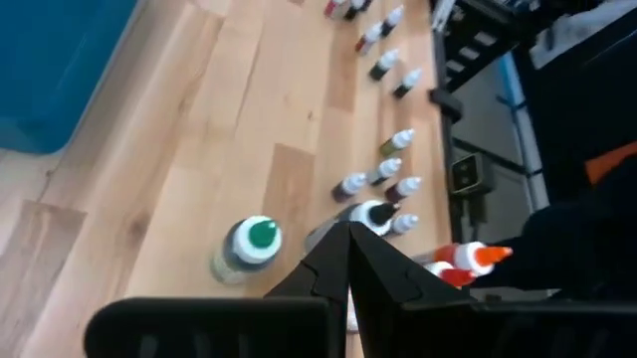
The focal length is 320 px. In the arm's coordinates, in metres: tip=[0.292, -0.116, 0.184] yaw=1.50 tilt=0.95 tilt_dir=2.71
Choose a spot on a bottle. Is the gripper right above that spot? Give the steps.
Bottle: pixel (251, 248)
Going straight down, the gripper lands at: (230, 311)
Gap right in the image: about -0.010 m (measured in the arm's xy plane; from this camera angle, the point appears right of the landing spot)
Gap up in the image: about 0.024 m
Image right, in the arm's axes = (cos(yaw), sin(yaw)) = (cos(1.50), sin(1.50)) = (0.071, 0.997)
Image up, in the arm's axes = (-sin(yaw), cos(yaw)) = (-0.997, 0.071)
Move = gap right * image right + gap up * image up = -0.010 * (0.071, 0.997) + 0.024 * (-0.997, 0.071) = (-0.025, -0.008) m
Goal = tip + move = (0.292, -0.116) + (-0.025, -0.008) = (0.267, -0.124) m
Distance to move = sqrt((-0.025)^2 + (-0.008)^2) = 0.026 m
Lined up (within 0.02 m)? 0.026 >= 0.02, so no
